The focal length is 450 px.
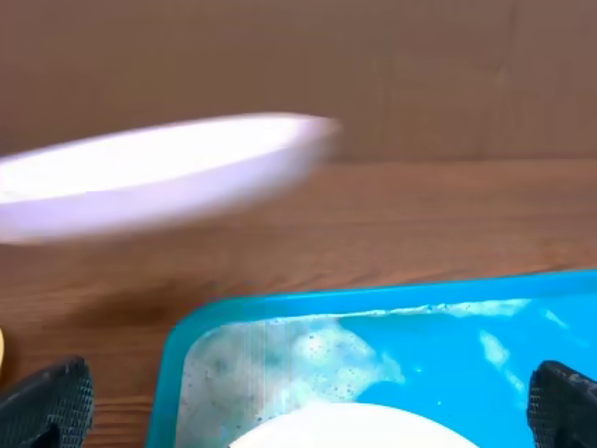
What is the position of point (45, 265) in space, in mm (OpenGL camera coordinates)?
(-230, -38, -419)

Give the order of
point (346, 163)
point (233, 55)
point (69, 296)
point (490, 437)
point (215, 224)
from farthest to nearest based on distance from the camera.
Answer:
point (346, 163) → point (233, 55) → point (215, 224) → point (69, 296) → point (490, 437)

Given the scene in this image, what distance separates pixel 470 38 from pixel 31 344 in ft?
1.828

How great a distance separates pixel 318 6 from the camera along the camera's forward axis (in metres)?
0.519

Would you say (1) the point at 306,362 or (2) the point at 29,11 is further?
(2) the point at 29,11

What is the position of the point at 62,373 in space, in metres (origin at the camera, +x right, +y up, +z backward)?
(-0.044, -0.028, -0.086)

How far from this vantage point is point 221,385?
293 millimetres

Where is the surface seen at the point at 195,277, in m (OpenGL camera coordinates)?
(-0.090, -0.047, -0.403)

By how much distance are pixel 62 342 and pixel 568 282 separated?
40.5cm

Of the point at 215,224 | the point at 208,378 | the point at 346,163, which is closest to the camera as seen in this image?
the point at 208,378

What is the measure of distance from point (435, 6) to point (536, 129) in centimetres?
23.0

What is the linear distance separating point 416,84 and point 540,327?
34.9 cm

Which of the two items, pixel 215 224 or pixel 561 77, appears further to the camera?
pixel 561 77

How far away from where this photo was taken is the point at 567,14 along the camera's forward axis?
536 millimetres

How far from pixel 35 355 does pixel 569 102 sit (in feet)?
2.200

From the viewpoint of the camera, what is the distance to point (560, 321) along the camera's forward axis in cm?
34.7

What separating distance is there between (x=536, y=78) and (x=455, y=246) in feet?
0.971

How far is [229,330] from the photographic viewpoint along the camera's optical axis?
0.338 meters

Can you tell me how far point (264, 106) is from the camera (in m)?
0.583

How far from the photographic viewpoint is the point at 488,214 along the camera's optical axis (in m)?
0.500

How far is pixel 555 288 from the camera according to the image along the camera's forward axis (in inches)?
14.68

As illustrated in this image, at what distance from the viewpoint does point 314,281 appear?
0.399m

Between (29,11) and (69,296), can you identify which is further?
(29,11)
